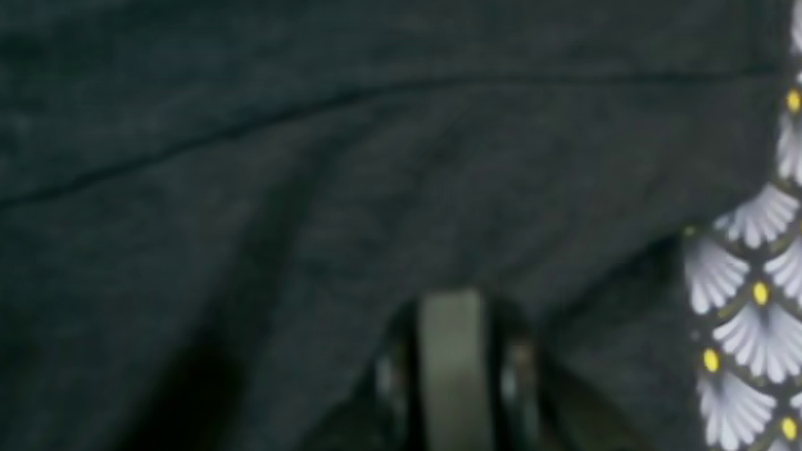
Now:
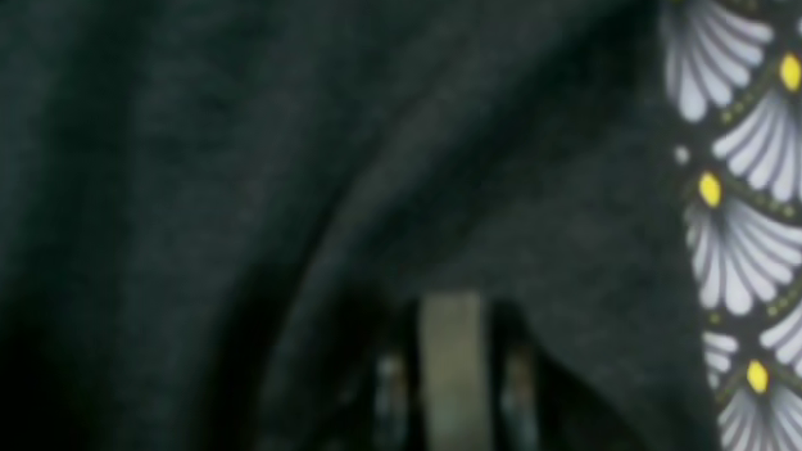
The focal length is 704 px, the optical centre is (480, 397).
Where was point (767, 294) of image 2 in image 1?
[748, 439]
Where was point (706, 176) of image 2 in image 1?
[708, 351]
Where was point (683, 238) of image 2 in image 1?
[694, 389]
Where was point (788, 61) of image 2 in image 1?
[759, 285]
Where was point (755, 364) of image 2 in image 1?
out of view
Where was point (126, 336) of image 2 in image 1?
[255, 413]
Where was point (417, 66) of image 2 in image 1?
[524, 246]
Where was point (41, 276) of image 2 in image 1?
[188, 354]
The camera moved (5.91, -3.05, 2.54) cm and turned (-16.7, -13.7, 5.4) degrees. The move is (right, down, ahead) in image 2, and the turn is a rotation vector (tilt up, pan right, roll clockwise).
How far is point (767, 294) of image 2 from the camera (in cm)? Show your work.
Match in image 1: (748, 439)
Lens distortion: small
With the camera's turn undone = (748, 439) rotated by (16.7, 13.7, -5.4) degrees = (972, 182)
Disparity in x = 972 - 767 = 205 px
Pixels from centre = 972 - 480 = 492 px
Depth = (focal length · move right - pixels from centre · move ahead) / disparity = (704 · 5.91 - 492 · 2.54) / 205 = (4160.64 - 1249.68) / 205 = 2910.96 / 205 = 14.2 cm
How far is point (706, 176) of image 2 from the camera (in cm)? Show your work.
Match in image 1: (708, 351)
Lens distortion: small
With the camera's turn undone = (708, 351) rotated by (16.7, 13.7, -5.4) degrees = (924, 79)
Disparity in x = 924 - 706 = 218 px
Pixels from centre = 924 - 480 = 444 px
Depth = (focal length · move right - pixels from centre · move ahead) / disparity = (704 · 5.91 - 444 · 2.54) / 218 = (4160.64 - 1127.76) / 218 = 3032.88 / 218 = 13.9 cm
